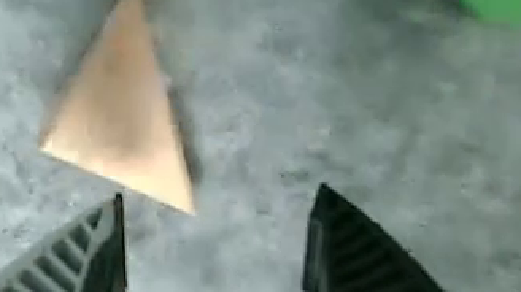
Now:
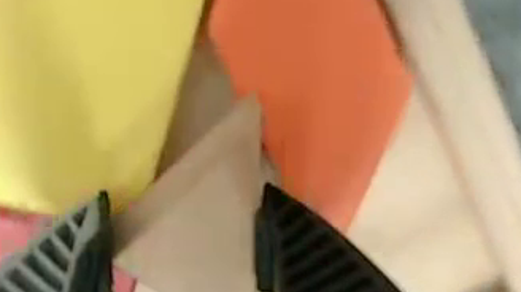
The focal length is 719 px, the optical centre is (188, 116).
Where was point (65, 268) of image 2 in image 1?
on the gripper
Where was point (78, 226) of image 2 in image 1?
on the gripper
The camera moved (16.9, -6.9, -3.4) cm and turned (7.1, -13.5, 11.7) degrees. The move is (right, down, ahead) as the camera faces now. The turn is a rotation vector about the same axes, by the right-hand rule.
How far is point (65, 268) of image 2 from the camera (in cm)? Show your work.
Same point in image 1: it moves with the camera, so can't triangulate
Depth by eye ≈ 10.5 cm
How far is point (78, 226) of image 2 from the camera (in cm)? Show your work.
Same point in image 1: it moves with the camera, so can't triangulate
Depth by eye ≈ 11.3 cm
